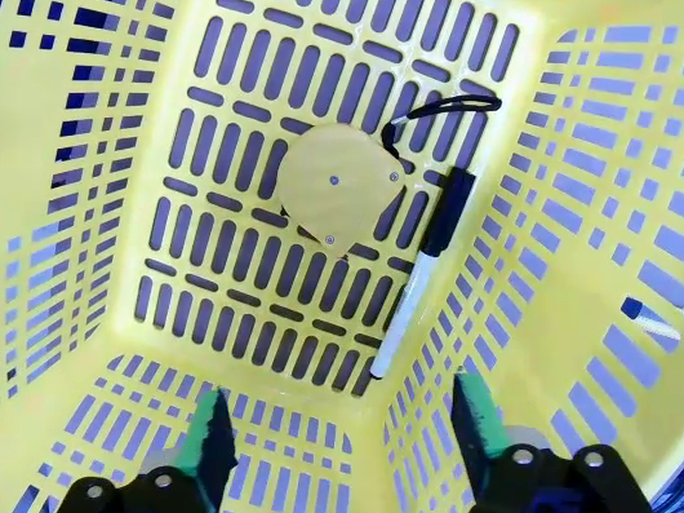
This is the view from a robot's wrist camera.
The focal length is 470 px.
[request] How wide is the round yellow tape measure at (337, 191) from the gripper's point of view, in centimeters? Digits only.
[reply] 5.7
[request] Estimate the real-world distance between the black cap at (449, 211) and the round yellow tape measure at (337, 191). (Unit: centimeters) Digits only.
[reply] 6.3
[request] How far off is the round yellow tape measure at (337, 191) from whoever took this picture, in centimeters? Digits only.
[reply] 23.3
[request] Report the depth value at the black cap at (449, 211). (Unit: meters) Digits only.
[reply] 0.244
